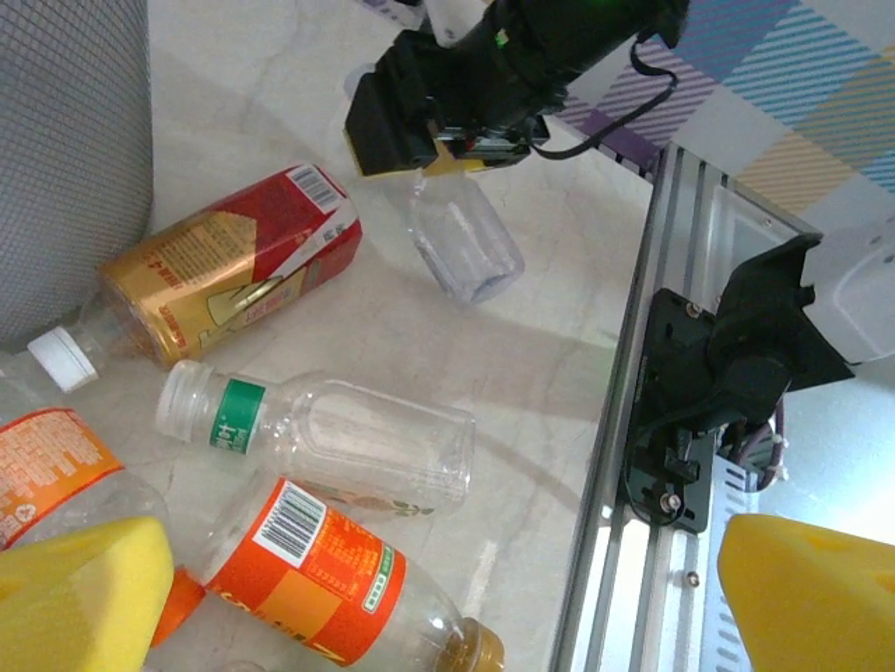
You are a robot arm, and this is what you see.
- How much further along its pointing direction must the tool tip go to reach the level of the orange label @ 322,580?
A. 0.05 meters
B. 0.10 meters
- B
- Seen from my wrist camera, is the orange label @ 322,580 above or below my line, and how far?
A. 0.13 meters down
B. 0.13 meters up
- A
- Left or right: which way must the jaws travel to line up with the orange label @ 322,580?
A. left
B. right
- A
